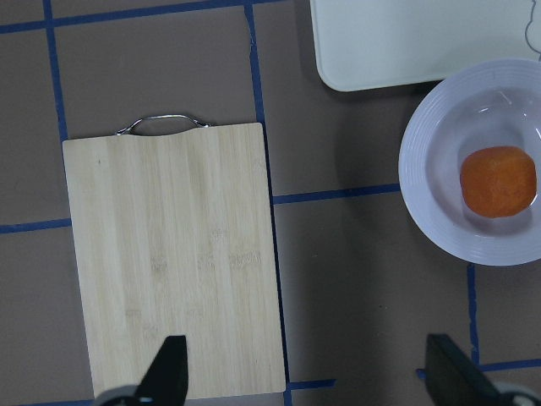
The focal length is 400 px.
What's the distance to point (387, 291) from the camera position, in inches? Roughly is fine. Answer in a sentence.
Point (387, 291) lies at roughly 20 inches from the camera.

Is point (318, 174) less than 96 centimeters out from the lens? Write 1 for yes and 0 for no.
1

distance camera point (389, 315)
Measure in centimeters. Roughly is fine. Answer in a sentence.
In this image, the depth of point (389, 315) is roughly 51 centimeters.

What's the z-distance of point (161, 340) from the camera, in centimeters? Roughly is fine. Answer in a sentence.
Relative to the camera, point (161, 340) sits at a depth of 50 centimeters.

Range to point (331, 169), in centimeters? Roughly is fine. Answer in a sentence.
The distance between the lens and point (331, 169) is 48 centimeters.

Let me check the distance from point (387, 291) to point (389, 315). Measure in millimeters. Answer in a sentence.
A string stretched from point (387, 291) to point (389, 315) would measure 33 millimeters.

